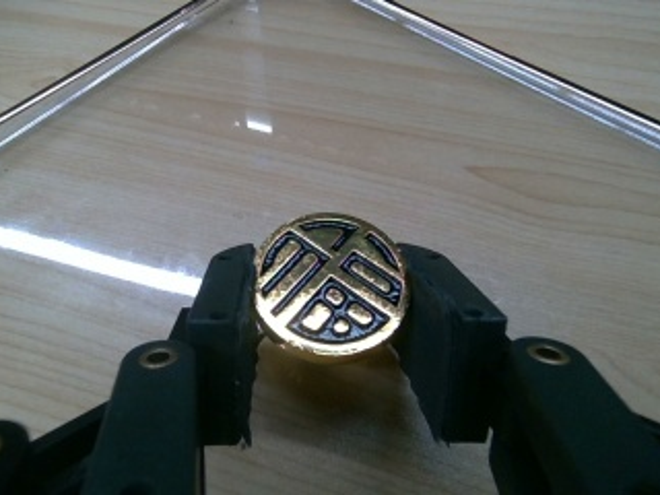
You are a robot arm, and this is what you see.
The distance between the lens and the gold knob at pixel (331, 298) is 83 mm.
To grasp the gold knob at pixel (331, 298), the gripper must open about 29 mm.
